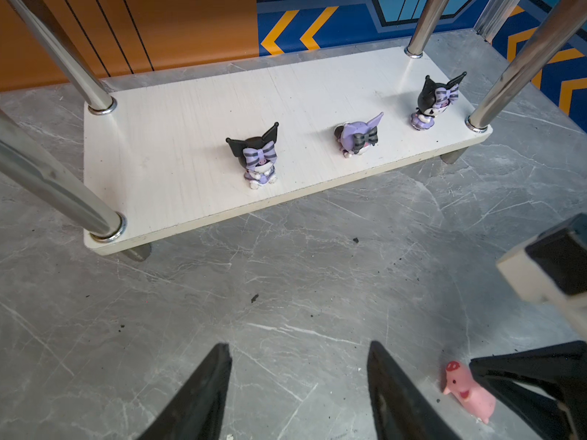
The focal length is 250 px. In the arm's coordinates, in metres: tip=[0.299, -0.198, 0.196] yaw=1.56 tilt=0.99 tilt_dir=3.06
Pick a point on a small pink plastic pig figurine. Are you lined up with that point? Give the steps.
Small pink plastic pig figurine: at (477, 400)
Where the gripper would land if it went straight down: (277, 363)
Offset right in the picture: about 0.194 m
Offset up in the picture: about -0.031 m
Picture right, in the arm's axes = (cos(yaw), sin(yaw)) = (cos(1.56), sin(1.56)) = (0.011, 1.000)
Picture up, in the arm's axes = (-sin(yaw), cos(yaw)) = (-1.000, 0.011)
Move = offset right * picture right + offset up * picture up = 0.194 * (0.011, 1.000) + (-0.031) * (-1.000, 0.011) = (0.033, 0.194) m
Target = tip + move = (0.299, -0.198) + (0.033, 0.194) = (0.332, -0.004) m
Distance to move = sqrt(0.033^2 + 0.194^2) = 0.197 m
Lined up (within 0.02 m)? 0.197 >= 0.02, so no
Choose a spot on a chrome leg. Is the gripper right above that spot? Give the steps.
Chrome leg: at (569, 14)
Where the gripper would land if it went straight down: (277, 363)
Offset right in the picture: about 0.251 m
Offset up in the picture: about 0.258 m
Picture right, in the arm's axes = (cos(yaw), sin(yaw)) = (cos(1.56), sin(1.56)) = (0.011, 1.000)
Picture up, in the arm's axes = (-sin(yaw), cos(yaw)) = (-1.000, 0.011)
Move = offset right * picture right + offset up * picture up = 0.251 * (0.011, 1.000) + 0.258 * (-1.000, 0.011) = (-0.255, 0.254) m
Target = tip + move = (0.299, -0.198) + (-0.255, 0.254) = (0.044, 0.056) m
Distance to move = sqrt((-0.255)^2 + 0.254^2) = 0.360 m
Lined up (within 0.02 m)? 0.360 >= 0.02, so no
